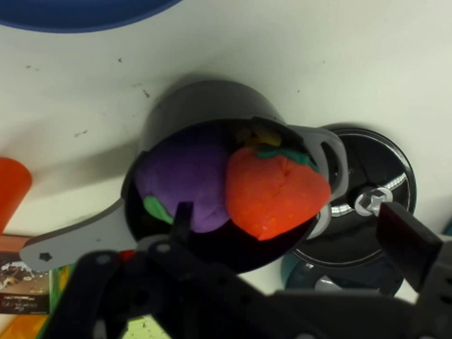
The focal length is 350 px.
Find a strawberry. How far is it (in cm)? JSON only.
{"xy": [275, 196], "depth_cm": 17.1}
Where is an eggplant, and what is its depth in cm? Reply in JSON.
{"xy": [185, 176], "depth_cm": 19.0}
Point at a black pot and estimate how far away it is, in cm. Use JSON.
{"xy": [213, 101], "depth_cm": 19.2}
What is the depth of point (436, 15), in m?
0.24
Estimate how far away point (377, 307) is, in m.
0.09
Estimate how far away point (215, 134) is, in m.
0.20
